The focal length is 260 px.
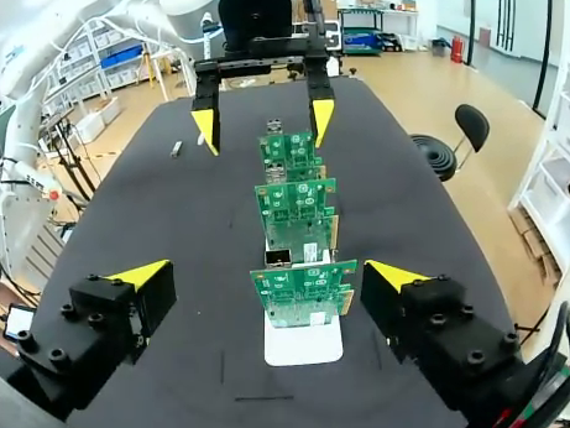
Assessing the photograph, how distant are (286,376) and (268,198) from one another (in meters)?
0.182

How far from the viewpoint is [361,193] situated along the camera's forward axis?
39.3cm

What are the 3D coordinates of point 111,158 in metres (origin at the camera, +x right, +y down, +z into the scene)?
(-1.635, -0.461, 2.035)

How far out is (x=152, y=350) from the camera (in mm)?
249

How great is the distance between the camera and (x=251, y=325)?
0.272m

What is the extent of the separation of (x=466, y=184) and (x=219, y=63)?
1619 mm

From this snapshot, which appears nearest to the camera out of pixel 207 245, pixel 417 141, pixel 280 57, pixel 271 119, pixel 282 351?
pixel 280 57

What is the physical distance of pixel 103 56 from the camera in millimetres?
3178

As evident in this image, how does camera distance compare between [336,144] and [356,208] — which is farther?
[336,144]

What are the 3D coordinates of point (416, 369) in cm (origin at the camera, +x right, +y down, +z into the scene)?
(13.4, 16.8, 21.2)

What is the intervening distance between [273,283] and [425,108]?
95.21 inches

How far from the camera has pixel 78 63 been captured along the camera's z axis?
3198 mm

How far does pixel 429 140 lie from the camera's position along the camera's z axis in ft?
3.581

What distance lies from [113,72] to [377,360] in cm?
518.5

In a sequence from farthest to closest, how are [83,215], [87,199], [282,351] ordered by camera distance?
[87,199] > [83,215] > [282,351]

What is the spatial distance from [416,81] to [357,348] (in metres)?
3.026

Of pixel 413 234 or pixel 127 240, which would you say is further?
pixel 127 240

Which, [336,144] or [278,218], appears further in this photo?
[336,144]

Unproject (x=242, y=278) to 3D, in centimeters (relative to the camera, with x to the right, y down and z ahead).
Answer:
(-5.1, 8.2, 31.5)

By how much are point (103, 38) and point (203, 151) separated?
4683 millimetres

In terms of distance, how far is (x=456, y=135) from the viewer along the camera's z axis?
1.660 metres

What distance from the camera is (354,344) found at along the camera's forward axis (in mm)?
246

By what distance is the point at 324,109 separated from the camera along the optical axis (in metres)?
0.206
